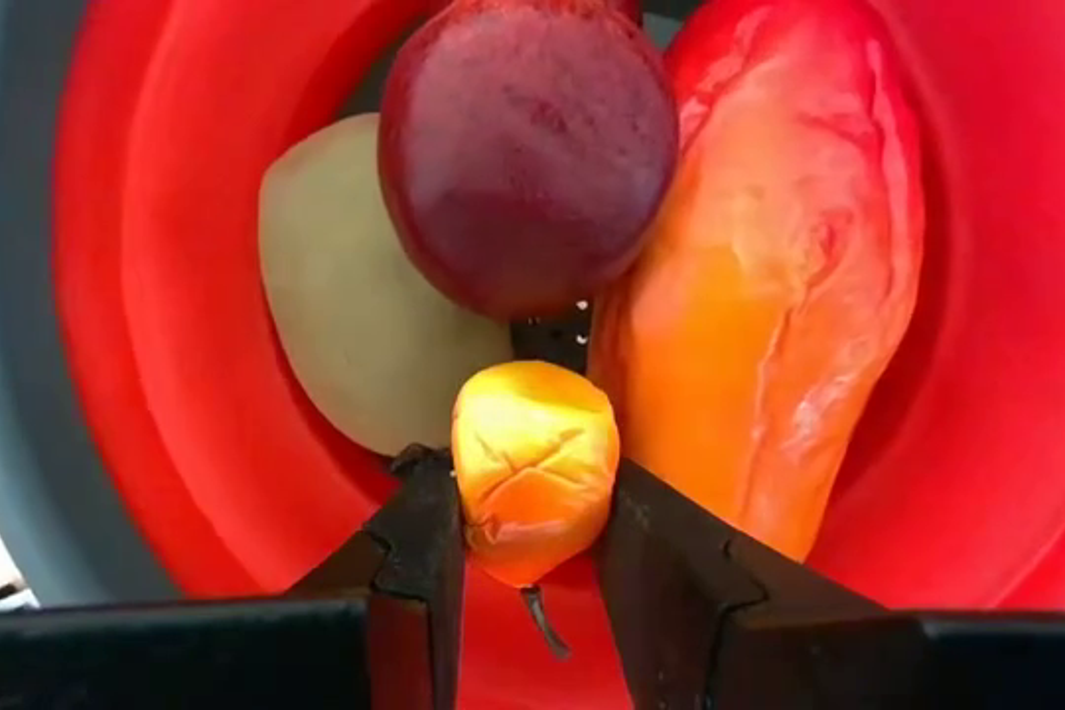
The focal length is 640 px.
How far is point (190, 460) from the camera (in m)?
0.127
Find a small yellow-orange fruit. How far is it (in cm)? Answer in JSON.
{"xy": [535, 470], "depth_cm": 9.0}
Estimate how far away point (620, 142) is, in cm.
8.5
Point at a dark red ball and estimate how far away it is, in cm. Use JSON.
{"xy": [529, 158], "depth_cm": 8.5}
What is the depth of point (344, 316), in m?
0.123
